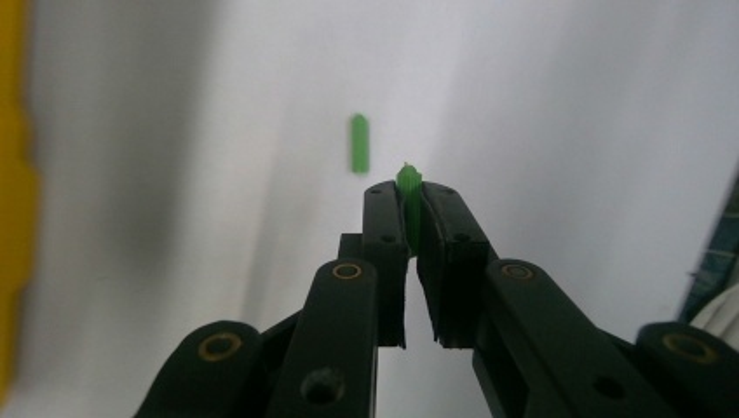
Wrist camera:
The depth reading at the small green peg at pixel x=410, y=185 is 11.5 centimeters.
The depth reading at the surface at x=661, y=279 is 17.8 centimeters.
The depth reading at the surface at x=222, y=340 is 5.9 centimeters.
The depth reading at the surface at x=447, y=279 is 8.0 centimeters.
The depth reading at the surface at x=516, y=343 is 6.2 centimeters.
